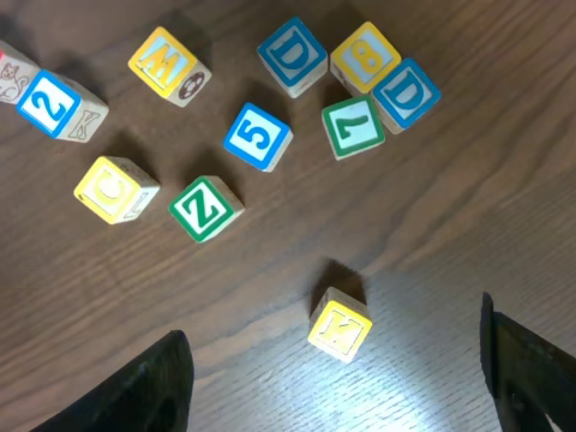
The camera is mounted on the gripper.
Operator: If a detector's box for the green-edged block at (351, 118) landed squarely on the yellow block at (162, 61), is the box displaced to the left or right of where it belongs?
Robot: Left
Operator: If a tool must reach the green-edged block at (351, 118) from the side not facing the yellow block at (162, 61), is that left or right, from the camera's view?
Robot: Right
